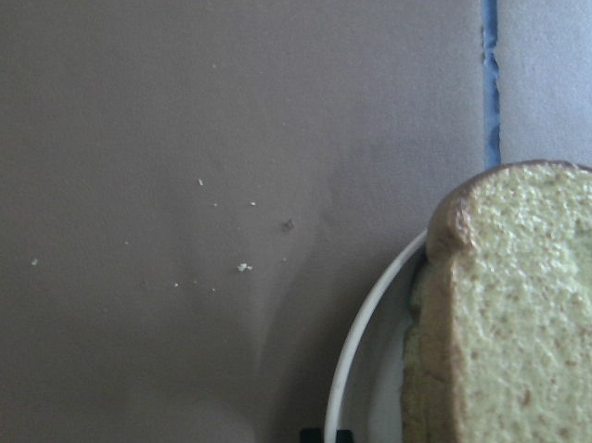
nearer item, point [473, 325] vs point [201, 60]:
point [473, 325]
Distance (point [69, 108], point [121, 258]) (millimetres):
53
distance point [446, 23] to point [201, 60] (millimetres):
118
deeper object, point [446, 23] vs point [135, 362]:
point [446, 23]
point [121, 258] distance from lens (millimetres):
150
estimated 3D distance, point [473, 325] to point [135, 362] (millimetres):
112
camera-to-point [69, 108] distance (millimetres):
145
